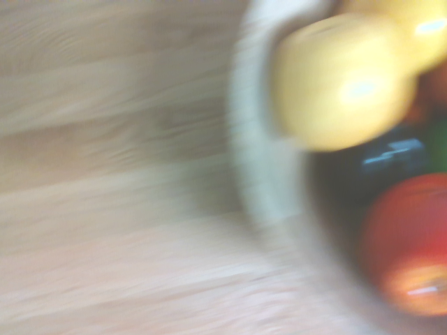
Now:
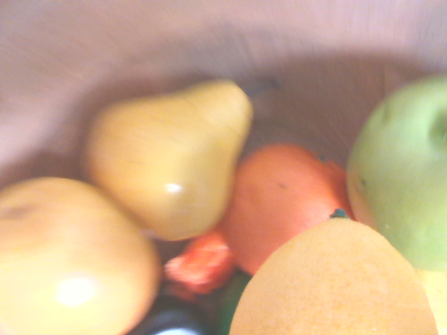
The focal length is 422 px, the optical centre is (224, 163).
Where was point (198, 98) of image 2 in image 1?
out of view
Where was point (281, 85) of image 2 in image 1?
out of view
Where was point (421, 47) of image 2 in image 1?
out of view
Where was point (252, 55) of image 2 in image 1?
out of view
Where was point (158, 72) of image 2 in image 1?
out of view
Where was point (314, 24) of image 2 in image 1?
out of view
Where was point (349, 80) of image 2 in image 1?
out of view
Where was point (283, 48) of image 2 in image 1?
out of view
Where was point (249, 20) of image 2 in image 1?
out of view
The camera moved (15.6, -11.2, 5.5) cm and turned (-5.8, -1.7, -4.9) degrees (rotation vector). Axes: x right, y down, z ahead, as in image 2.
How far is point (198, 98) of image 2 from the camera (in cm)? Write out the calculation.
In image 1: out of view, so can't triangulate
Depth by eye ≈ 21.6 cm
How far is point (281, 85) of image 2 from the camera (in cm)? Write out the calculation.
In image 1: out of view, so can't triangulate
Depth by eye ≈ 23.6 cm
